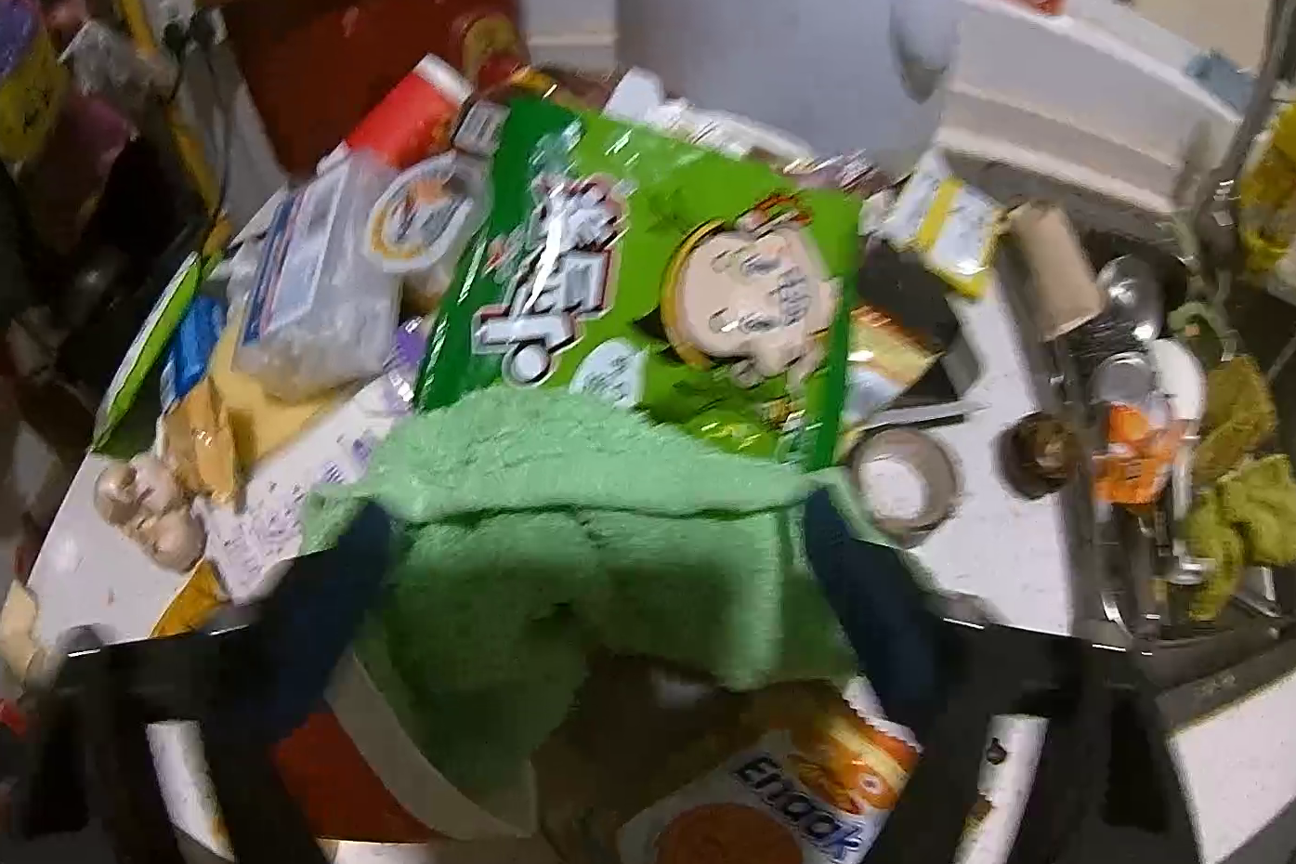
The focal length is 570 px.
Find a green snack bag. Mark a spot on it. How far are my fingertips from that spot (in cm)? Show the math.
Where the fingertips would meet: pixel (601, 506), depth ≈ 12.9 cm
Green snack bag: pixel (634, 267), depth ≈ 16.6 cm
Ahead = object depth − fingertip depth = 16.6 − 12.9 = 3.7 cm
Right of the fingertips ≈ 1.0 cm
Down from the fingertips ≈ -6.0 cm
Total distance = √(ahead² + right² + down²) = √(3.7² + 1.0² + (-6.0)²) = 7.1 cm
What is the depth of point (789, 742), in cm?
12.7
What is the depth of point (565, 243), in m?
0.173
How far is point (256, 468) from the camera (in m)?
0.190
